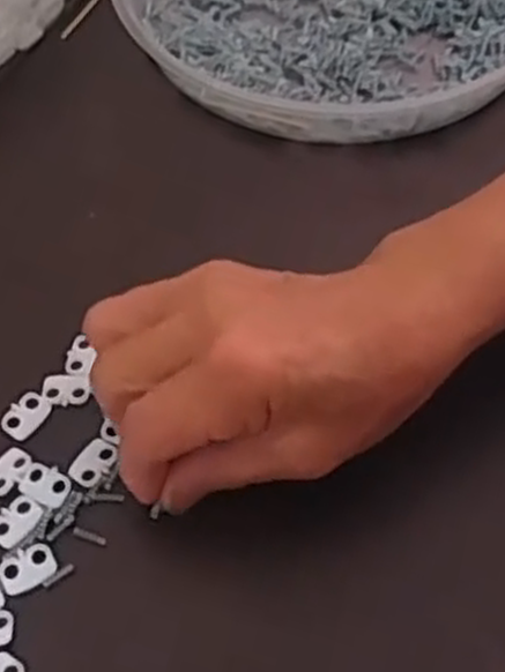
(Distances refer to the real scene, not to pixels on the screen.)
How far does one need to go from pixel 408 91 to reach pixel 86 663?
29.7 cm

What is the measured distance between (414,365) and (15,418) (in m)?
0.16

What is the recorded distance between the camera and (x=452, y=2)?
18.87 inches

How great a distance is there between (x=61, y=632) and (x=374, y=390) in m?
0.13

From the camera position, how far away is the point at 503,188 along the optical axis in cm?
33.0

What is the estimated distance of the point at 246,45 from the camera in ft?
1.52

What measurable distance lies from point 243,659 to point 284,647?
0.58 inches

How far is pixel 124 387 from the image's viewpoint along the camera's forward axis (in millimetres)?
307

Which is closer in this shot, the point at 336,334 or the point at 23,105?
the point at 336,334

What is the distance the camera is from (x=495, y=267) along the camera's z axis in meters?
0.31

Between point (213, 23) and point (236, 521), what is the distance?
270 millimetres

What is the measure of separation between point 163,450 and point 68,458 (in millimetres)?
68

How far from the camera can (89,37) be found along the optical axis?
484 millimetres

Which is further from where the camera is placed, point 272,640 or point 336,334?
point 272,640

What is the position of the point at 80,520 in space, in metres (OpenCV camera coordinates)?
(-0.061, 0.065, 0.335)

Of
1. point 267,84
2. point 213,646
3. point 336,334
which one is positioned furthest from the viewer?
point 267,84

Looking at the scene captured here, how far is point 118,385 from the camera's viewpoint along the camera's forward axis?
0.31 meters

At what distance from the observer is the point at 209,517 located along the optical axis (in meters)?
0.34

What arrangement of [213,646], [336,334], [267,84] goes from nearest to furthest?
[336,334] < [213,646] < [267,84]

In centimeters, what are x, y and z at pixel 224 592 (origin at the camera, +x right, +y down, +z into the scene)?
(-1.0, 8.9, 33.0)

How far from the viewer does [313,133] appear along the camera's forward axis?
0.43 metres

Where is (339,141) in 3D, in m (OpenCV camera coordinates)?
(0.041, -0.092, 0.435)

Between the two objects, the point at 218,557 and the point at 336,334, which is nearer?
the point at 336,334
